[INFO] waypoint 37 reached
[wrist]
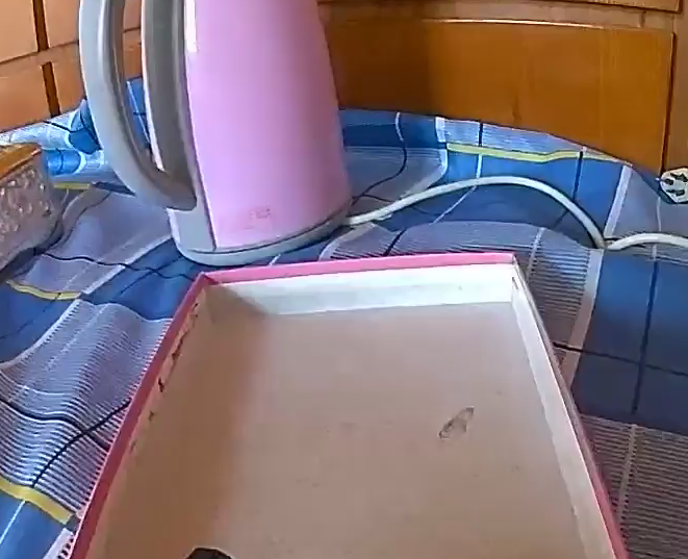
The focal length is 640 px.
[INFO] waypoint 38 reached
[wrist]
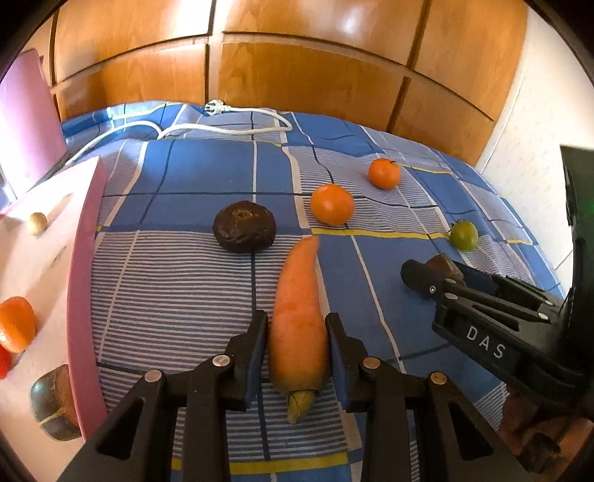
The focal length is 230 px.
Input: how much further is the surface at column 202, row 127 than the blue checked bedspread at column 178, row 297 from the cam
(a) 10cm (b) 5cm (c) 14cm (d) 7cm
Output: a
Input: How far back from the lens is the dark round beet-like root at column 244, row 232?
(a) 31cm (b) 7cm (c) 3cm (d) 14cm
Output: d
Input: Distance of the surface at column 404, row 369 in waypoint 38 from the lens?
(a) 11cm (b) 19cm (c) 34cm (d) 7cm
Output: a
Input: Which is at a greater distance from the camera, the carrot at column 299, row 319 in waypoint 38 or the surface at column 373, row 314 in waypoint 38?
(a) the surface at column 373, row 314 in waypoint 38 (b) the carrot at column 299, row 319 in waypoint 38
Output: a
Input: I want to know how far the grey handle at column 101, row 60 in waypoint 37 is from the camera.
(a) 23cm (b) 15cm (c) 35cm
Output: c
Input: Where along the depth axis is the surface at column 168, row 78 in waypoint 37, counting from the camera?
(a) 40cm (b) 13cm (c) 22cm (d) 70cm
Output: a
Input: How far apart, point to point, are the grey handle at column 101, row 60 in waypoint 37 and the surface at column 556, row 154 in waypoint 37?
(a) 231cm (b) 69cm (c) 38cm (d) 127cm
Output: c
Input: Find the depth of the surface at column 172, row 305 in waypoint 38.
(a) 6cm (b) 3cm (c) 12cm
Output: c
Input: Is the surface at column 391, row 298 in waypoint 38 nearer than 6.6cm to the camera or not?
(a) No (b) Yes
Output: a
